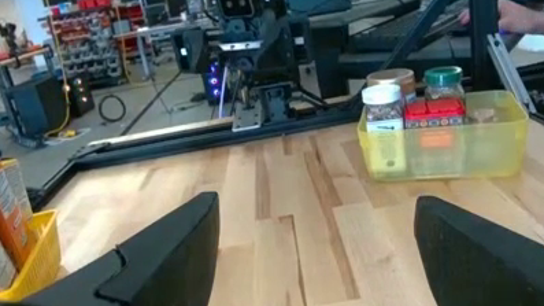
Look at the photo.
Query: Looking at this photo, what's the depth of point 28,191? (Unit: millimetres) Return JSON.
Result: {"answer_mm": 556}
Query: Looking at this photo, what's the depth of point 195,157? (Unit: millimetres) Return JSON.
Result: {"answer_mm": 573}
Query: Looking at this photo, what's the depth of point 280,4? (Unit: millimetres) Return JSON.
Result: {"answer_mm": 562}
Query: Looking at this photo, what's the depth of point 76,92? (Unit: millimetres) Return JSON.
Result: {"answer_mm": 3616}
